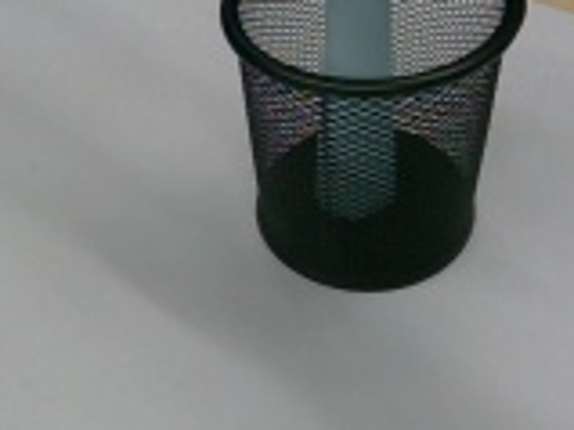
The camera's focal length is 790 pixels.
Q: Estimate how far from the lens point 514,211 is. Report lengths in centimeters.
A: 31.2cm.
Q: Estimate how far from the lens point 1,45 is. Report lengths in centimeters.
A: 40.5cm.
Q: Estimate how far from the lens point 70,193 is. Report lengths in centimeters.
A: 32.8cm.
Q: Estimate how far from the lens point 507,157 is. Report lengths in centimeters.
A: 33.1cm.
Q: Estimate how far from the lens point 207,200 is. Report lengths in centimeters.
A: 32.3cm.
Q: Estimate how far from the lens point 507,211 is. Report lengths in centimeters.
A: 31.2cm.
